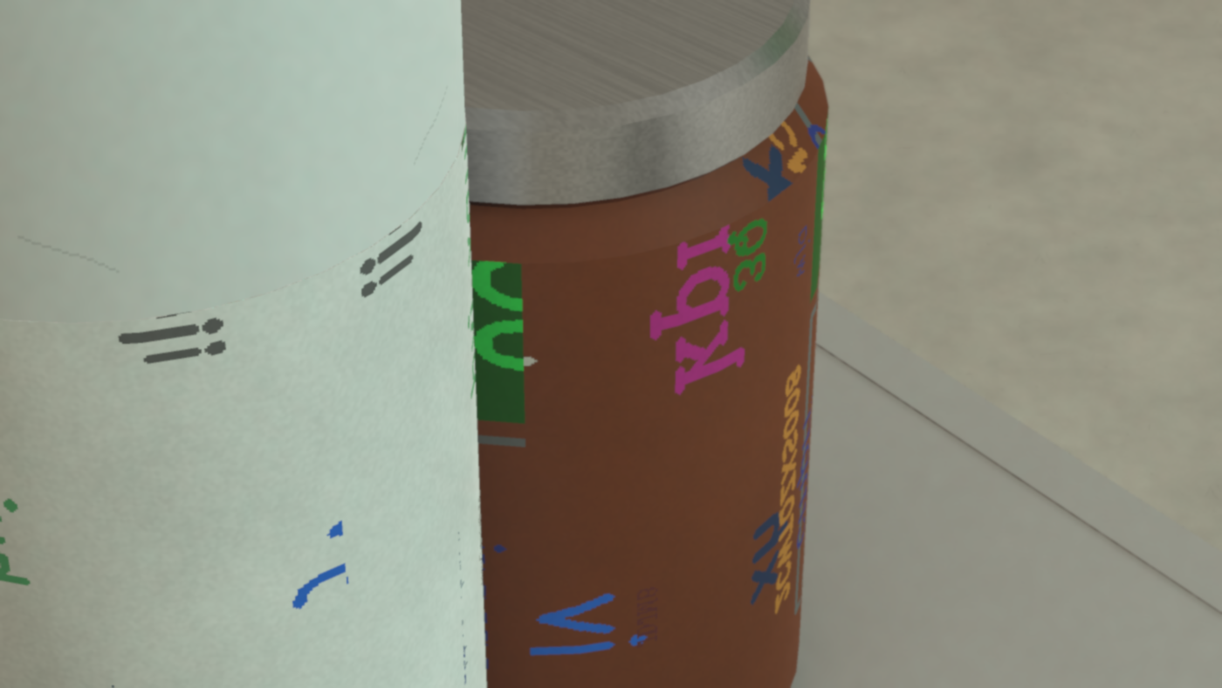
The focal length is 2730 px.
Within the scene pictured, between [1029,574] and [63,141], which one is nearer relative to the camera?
[63,141]

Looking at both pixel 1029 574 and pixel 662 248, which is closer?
pixel 662 248

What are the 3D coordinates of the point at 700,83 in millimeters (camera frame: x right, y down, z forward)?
(12, -34, 355)

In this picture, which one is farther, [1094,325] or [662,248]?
[1094,325]

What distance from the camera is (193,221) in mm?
270

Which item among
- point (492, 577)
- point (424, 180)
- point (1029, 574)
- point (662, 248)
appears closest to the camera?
point (424, 180)

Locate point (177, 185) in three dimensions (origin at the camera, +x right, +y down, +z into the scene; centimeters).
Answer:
(-4.2, -1.5, 26.7)

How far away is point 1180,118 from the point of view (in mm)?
1718

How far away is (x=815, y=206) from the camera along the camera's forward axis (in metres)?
0.39

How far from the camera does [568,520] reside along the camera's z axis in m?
0.38

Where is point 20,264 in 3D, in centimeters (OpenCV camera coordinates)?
(-5.8, -0.8, 27.0)

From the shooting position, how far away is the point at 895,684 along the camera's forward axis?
1.474 feet

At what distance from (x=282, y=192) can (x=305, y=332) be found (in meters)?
0.02

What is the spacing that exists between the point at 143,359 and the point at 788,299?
129 mm

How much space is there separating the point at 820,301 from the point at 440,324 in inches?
9.46

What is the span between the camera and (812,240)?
38.7 cm

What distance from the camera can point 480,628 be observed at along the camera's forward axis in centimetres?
34.5

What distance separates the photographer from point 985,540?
18.85 inches

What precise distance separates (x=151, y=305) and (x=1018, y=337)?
128.4 centimetres

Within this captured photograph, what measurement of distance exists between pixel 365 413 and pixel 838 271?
1296 mm

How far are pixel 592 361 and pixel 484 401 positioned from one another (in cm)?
1.6

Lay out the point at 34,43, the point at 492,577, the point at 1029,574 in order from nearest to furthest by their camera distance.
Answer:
the point at 34,43
the point at 492,577
the point at 1029,574

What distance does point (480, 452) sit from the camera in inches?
14.80
